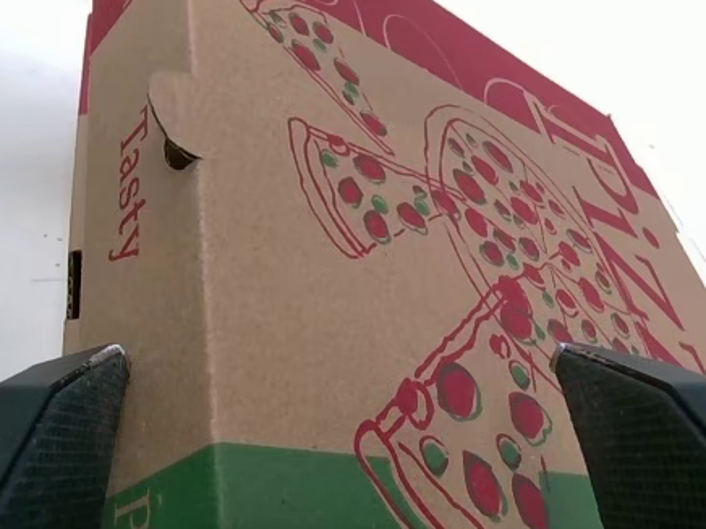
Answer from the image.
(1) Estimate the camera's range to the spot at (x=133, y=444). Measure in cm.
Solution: 8.8 centimeters.
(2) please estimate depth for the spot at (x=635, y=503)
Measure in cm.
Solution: 8.5 centimeters.
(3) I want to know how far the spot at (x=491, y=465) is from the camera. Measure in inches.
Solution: 4.4 inches.
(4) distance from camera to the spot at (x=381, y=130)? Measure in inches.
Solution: 6.1 inches.
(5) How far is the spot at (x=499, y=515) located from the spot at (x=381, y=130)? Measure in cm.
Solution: 8.9 centimeters.
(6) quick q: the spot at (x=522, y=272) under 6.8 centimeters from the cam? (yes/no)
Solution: No.
